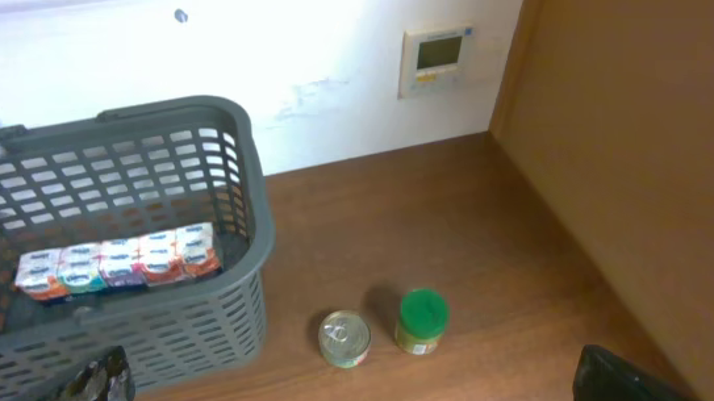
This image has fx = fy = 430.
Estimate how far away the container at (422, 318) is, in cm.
62.5
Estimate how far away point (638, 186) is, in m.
0.61
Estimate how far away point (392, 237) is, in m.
0.76
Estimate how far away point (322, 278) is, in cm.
70.2
